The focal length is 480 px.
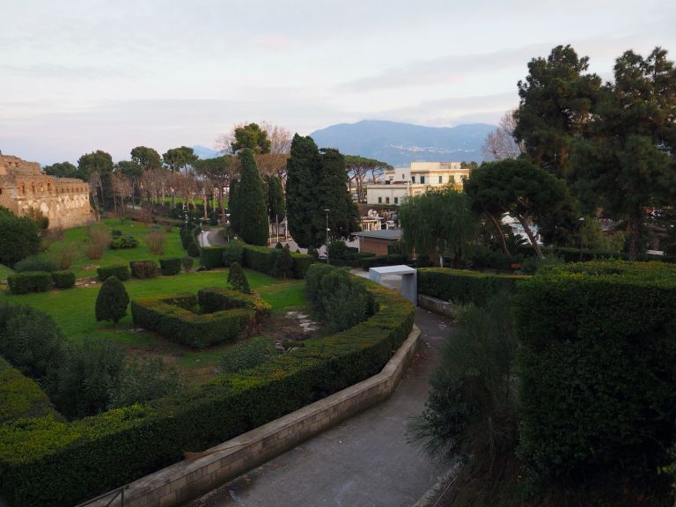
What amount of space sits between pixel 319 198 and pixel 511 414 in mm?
33302

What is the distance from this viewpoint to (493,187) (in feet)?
85.9

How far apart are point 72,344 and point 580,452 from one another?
10910 mm

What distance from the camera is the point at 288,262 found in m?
28.7

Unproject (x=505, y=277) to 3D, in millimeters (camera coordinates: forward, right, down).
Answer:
(17625, 6126, 884)

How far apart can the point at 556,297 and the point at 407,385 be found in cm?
632

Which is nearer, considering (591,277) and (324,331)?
(591,277)

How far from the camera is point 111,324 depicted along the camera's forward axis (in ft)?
56.5

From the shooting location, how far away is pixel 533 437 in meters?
5.67

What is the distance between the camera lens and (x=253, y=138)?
2313 inches

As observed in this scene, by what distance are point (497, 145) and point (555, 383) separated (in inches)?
1924

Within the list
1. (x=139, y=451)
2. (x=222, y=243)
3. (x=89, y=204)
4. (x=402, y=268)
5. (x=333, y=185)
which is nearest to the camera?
(x=139, y=451)

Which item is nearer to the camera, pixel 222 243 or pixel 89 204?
pixel 222 243

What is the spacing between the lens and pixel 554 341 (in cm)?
573

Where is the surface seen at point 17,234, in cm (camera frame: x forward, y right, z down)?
(3141, -2089, -123)

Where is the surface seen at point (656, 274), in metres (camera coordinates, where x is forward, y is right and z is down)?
(5.73, 3.78, 0.25)

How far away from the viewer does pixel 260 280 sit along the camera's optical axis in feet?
92.9

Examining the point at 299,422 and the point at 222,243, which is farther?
the point at 222,243

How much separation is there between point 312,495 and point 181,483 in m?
1.86

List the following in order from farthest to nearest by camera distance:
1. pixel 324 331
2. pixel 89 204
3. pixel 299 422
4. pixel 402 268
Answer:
pixel 89 204, pixel 402 268, pixel 324 331, pixel 299 422

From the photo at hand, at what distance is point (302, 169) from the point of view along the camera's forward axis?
39531 millimetres

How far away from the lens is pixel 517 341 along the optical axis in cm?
724

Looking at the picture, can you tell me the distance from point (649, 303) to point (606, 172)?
66.8ft
